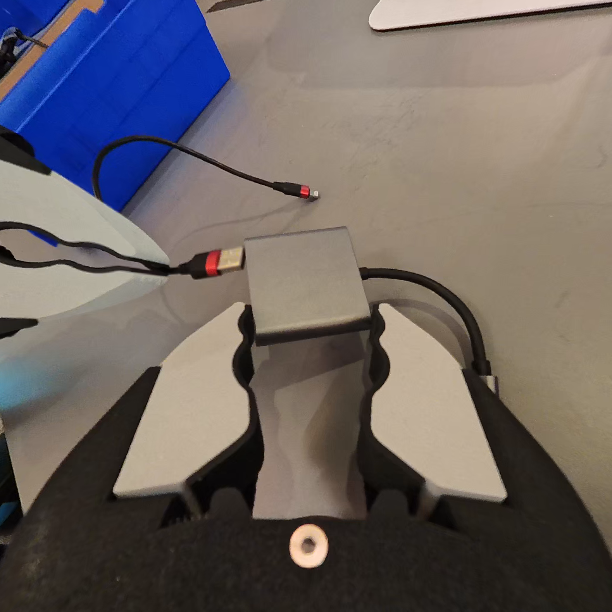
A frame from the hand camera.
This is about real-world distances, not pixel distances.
point x=399, y=24 to point x=594, y=328 straight line - 0.30 metres
point x=562, y=216 to point x=99, y=226 straight line - 0.21 metres
point x=0, y=353 to point x=214, y=397 straight line - 0.41 metres
more distant: point x=0, y=353 or point x=562, y=216 - Point x=0, y=353
